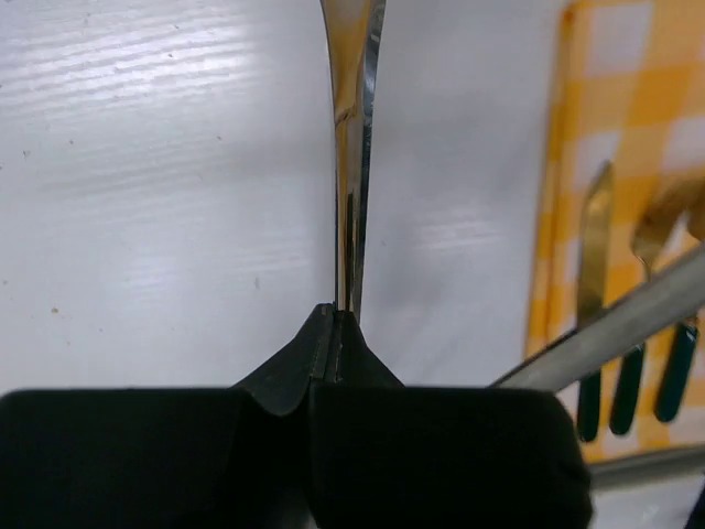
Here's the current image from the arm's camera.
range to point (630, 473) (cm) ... 33.7
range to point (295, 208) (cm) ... 20.4
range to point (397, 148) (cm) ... 19.7
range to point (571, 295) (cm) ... 24.1
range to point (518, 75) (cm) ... 18.9
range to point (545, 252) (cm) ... 23.0
